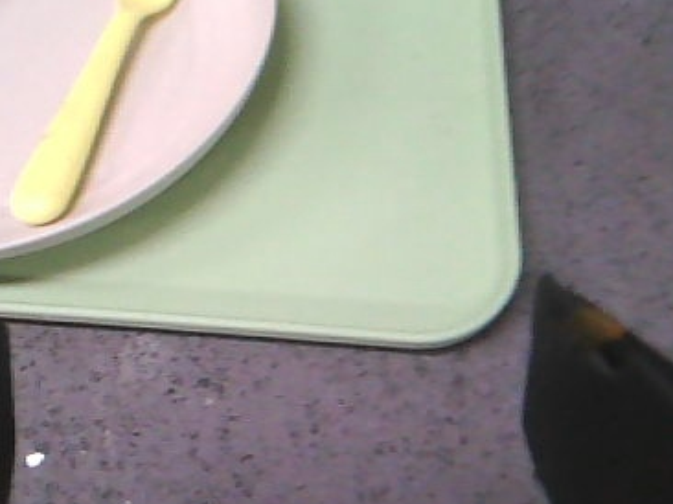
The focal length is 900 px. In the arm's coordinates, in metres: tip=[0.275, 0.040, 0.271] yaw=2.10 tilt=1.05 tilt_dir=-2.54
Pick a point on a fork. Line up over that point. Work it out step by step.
Fork: pixel (48, 183)
Spot straight below the gripper: below the picture
Error right in the picture ≈ -0.095 m
Error up in the picture ≈ 0.142 m
Picture right, in the arm's axes = (cos(yaw), sin(yaw)) = (cos(2.10), sin(2.10)) = (-0.505, 0.863)
Picture up, in the arm's axes = (-sin(yaw), cos(yaw)) = (-0.863, -0.505)
Move = error right * picture right + error up * picture up = -0.095 * (-0.505, 0.863) + 0.142 * (-0.863, -0.505) = (-0.075, -0.154) m
Target = tip + move = (0.275, 0.040) + (-0.075, -0.154) = (0.200, -0.114) m
Length of the move = sqrt((-0.075)^2 + (-0.154)^2) = 0.171 m
Lined up before the move (within 0.02 m)? 0.171 >= 0.02, so no
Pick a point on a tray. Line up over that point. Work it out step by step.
Tray: pixel (350, 210)
Spot straight below the gripper: below the picture
Error right in the picture ≈ 0.011 m
Error up in the picture ≈ 0.130 m
Picture right, in the arm's axes = (cos(yaw), sin(yaw)) = (cos(2.10), sin(2.10)) = (-0.505, 0.863)
Picture up, in the arm's axes = (-sin(yaw), cos(yaw)) = (-0.863, -0.505)
Move = error right * picture right + error up * picture up = 0.011 * (-0.505, 0.863) + 0.130 * (-0.863, -0.505) = (-0.118, -0.056) m
Target = tip + move = (0.275, 0.040) + (-0.118, -0.056) = (0.157, -0.016) m
Length of the move = sqrt((-0.118)^2 + (-0.056)^2) = 0.131 m
Lined up before the move (within 0.02 m)? 0.131 >= 0.02, so no
